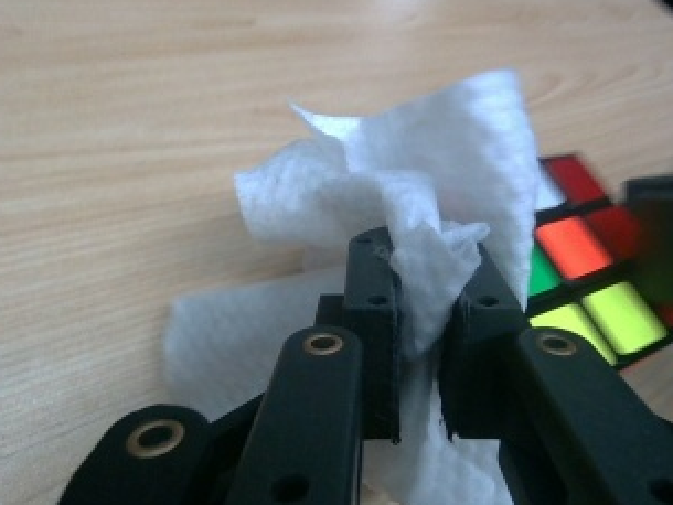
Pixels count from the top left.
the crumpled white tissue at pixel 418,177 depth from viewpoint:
0.084 meters.
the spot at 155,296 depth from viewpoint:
0.137 meters.
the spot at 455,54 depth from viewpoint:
0.257 meters.
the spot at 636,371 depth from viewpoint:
0.165 meters.
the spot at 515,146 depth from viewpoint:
0.076 meters.
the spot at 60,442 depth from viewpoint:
0.112 meters.
